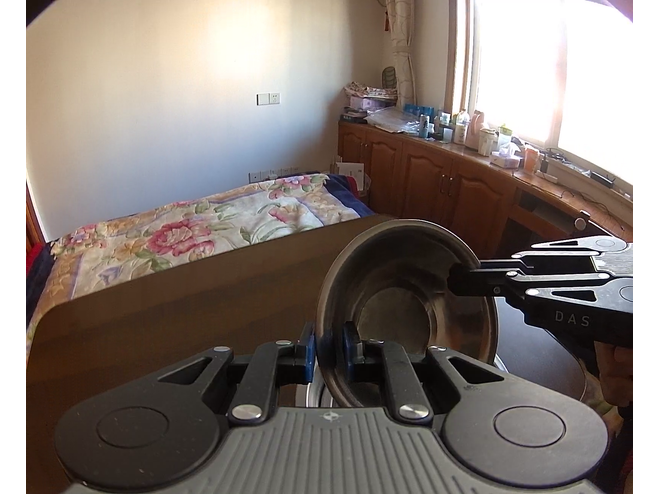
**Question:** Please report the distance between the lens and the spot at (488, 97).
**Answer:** I'd estimate 140.7 cm.

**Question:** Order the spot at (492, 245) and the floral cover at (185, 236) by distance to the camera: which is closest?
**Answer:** The floral cover at (185, 236) is nearer the lens.

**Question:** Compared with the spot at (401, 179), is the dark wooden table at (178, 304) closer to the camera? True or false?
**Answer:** true

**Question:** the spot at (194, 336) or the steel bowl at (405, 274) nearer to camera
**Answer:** That would be the steel bowl at (405, 274).

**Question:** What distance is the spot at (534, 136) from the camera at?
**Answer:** Maybe 123.0 cm.

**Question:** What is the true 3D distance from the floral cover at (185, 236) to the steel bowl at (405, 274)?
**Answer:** 98.7 cm

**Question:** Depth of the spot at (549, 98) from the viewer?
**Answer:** Maybe 103.8 cm.

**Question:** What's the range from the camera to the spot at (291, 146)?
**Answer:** Its depth is about 201.2 cm.

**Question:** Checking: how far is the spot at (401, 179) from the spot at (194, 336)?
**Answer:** Straight line: 162.6 cm.

